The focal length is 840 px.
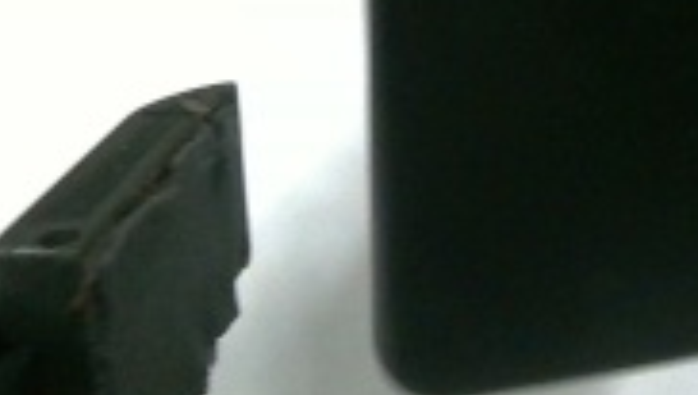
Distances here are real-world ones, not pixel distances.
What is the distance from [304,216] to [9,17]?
14.5 cm

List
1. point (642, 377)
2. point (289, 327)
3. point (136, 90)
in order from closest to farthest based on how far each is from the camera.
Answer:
point (642, 377)
point (289, 327)
point (136, 90)

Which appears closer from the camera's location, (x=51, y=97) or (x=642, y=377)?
(x=642, y=377)

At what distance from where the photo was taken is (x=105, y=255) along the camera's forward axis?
7.2 cm

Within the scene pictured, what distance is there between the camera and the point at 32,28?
31.1 centimetres

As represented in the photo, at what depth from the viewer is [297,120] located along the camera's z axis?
0.901 feet

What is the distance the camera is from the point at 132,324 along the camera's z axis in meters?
0.08

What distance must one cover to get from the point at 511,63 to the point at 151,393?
5.2 centimetres

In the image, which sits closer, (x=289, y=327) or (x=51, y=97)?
(x=289, y=327)

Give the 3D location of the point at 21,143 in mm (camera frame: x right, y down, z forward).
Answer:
(-102, -18, 281)

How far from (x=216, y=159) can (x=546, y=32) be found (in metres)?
0.04

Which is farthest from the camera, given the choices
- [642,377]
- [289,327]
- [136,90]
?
[136,90]

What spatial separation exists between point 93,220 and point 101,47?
24.4cm

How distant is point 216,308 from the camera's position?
95 millimetres

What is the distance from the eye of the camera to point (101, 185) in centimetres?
8.0

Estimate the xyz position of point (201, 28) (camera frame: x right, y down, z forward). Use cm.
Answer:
(-5.2, -6.1, 30.3)

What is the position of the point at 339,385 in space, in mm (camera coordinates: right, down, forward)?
(-1, 48, 222)

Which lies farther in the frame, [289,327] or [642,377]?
[289,327]

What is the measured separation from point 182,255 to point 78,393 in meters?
0.02

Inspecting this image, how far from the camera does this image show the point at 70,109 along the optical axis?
28.7cm

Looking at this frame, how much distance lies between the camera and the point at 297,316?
0.771 feet

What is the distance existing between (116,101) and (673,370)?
0.19 metres

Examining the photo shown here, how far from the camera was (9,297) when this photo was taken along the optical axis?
0.07 m
